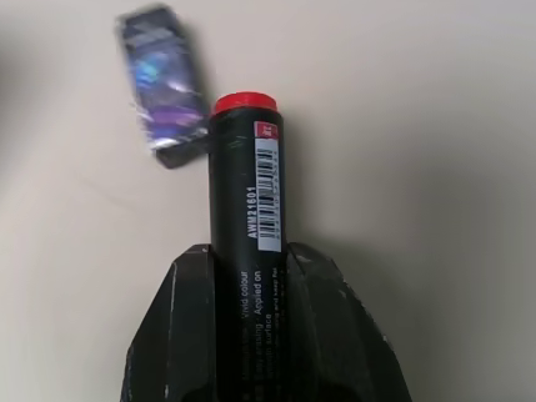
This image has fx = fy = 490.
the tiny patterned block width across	1.9 centimeters
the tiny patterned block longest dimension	4.6 centimeters
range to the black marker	11.5 centimeters
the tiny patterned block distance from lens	13.5 centimeters
